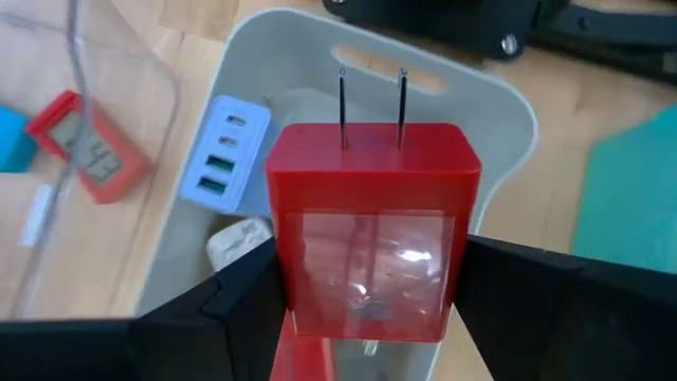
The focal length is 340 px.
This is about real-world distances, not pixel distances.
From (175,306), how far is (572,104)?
0.264 metres

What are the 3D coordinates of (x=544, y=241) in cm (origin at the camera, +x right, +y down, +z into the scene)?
(13.7, 3.4, 22.6)

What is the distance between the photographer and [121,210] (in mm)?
221

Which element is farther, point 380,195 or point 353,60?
point 353,60

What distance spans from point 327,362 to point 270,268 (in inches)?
4.17

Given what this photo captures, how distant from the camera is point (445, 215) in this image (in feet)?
0.250

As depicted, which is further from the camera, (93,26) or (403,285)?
(93,26)

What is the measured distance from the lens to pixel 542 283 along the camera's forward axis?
0.064 metres

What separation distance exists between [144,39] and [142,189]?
0.097 metres

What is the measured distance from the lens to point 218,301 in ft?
0.204

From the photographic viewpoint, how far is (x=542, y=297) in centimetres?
6.3

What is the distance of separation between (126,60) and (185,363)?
0.234 metres

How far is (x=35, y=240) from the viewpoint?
0.712 ft

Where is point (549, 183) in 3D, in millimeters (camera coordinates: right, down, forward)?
(142, -4, 227)

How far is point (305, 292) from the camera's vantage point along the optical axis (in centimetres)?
8.9

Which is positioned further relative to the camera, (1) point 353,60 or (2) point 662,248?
(1) point 353,60

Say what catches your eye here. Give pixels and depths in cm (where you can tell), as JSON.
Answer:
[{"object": "red plug block", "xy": [370, 227], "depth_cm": 7.9}, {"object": "grey tray", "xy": [497, 149]}, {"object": "blue charger", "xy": [224, 159], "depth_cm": 14.1}]

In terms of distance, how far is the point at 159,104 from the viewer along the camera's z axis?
0.223 meters
